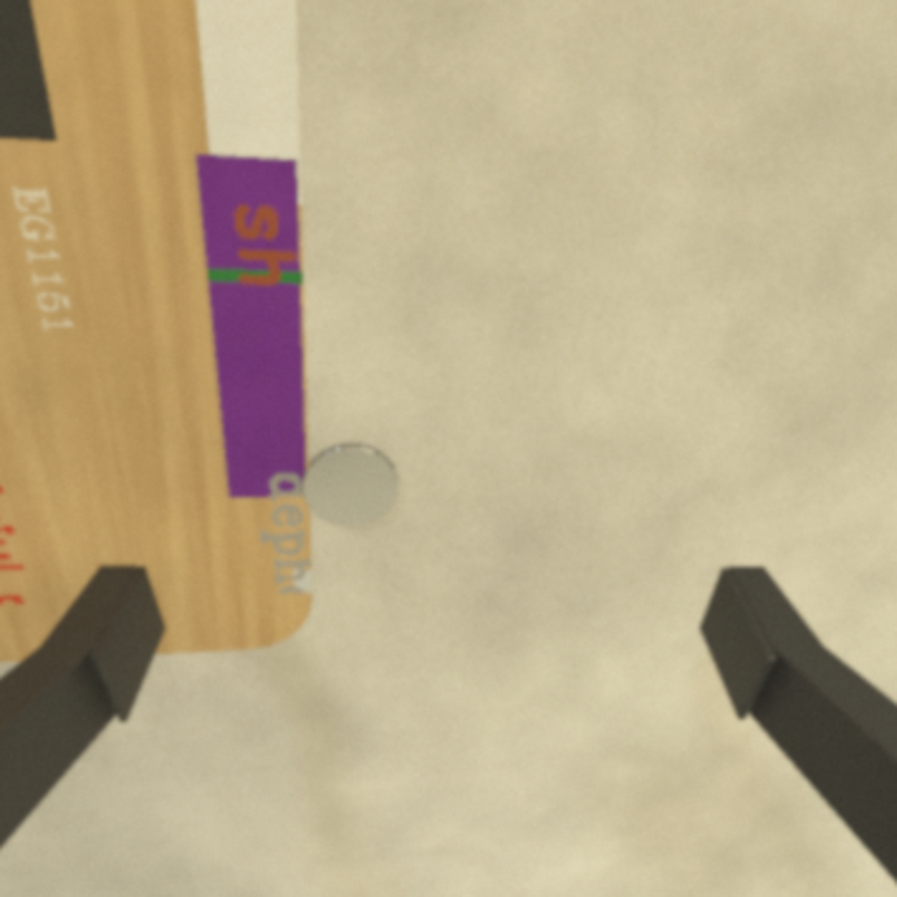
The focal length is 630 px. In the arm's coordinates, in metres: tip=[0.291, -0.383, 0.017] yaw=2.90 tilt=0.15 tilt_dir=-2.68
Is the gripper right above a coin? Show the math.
Coin: pixel (349, 483)
Where the gripper would land: (417, 493)
Error right in the image ~ -0.015 m
Error up in the image ~ 0.005 m
Image right, in the arm's axes = (cos(yaw), sin(yaw)) = (cos(2.90), sin(2.90)) = (-0.971, 0.239)
Image up, in the arm's axes = (-sin(yaw), cos(yaw)) = (-0.239, -0.971)
Move = error right * image right + error up * image up = -0.015 * (-0.971, 0.239) + 0.005 * (-0.239, -0.971) = (0.013, -0.008) m
New position = tip + move = (0.291, -0.383) + (0.013, -0.008) = (0.304, -0.391) m
Length of the move = sqrt(0.013**2 + (-0.008)**2) = 0.015 m
Lined up (within 0.02 m)? 0.015 < 0.02, so yes
